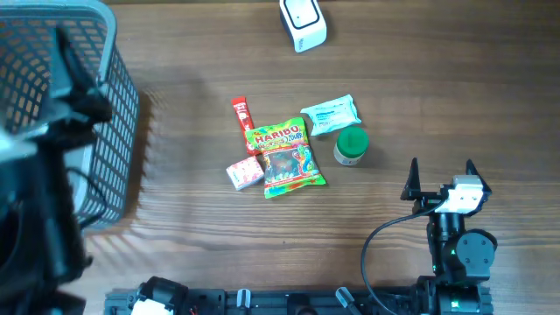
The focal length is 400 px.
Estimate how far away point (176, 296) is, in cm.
68.7
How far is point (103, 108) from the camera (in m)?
0.357
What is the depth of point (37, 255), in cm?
28.7
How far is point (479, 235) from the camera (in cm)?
59.5
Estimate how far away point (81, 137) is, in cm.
34.4
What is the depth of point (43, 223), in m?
0.316
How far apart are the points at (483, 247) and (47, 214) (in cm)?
56.2
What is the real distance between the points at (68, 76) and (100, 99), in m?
0.046
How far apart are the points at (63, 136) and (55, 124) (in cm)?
1.3
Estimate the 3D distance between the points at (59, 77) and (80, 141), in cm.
5.7
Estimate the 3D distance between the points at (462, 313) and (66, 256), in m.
0.569
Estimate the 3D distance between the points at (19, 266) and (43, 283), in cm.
5.5
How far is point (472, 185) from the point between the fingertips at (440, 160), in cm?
7.3
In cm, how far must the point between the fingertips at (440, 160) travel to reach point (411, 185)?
9.2
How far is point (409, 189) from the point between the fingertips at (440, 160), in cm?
10.2
